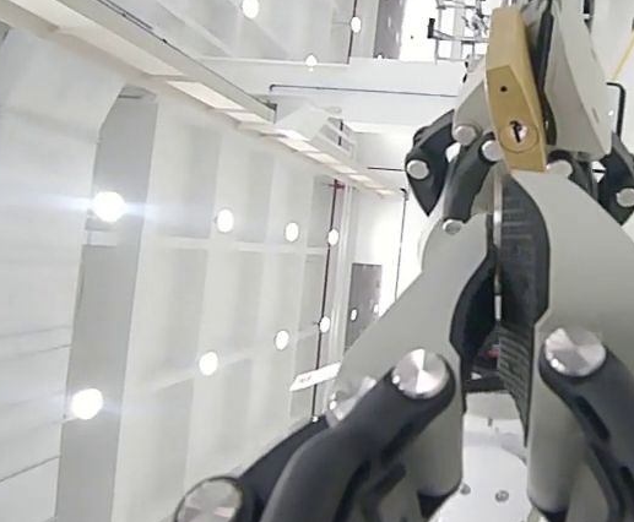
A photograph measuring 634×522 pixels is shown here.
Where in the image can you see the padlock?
(514,99)

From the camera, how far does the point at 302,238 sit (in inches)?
297.65

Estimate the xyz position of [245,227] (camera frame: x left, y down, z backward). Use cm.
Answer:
(71.4, -39.3, -671.9)

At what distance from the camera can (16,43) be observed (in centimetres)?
415.9

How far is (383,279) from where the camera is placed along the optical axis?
26.064 feet

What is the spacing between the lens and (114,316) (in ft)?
17.252

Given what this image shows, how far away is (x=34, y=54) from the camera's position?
4144 mm

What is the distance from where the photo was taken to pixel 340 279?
26.227ft

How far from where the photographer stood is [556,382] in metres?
0.093

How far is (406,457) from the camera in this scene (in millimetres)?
97

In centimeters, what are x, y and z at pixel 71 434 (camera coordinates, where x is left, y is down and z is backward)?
(190.7, 136.8, -529.0)
